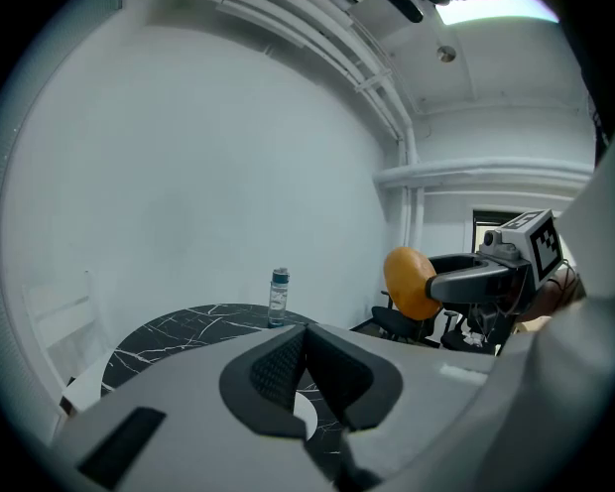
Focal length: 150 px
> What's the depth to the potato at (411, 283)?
0.139 m from the camera.
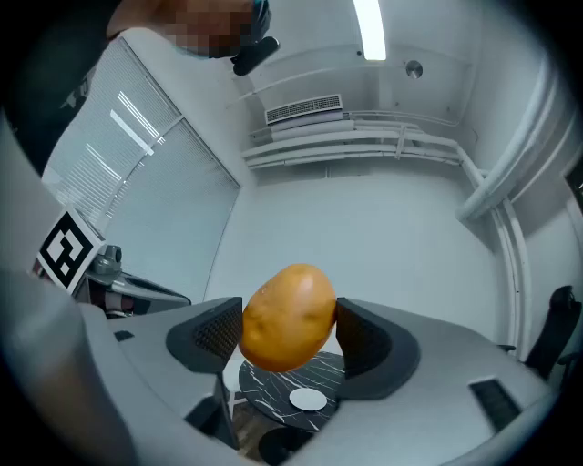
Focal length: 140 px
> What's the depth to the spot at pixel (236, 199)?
1.715 m from the camera.
